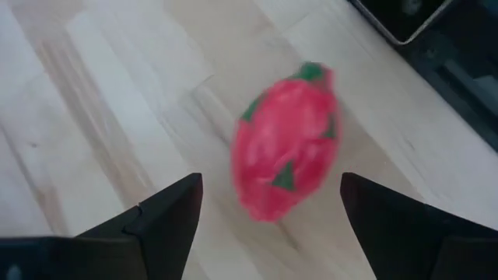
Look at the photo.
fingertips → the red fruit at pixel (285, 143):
2.4 cm
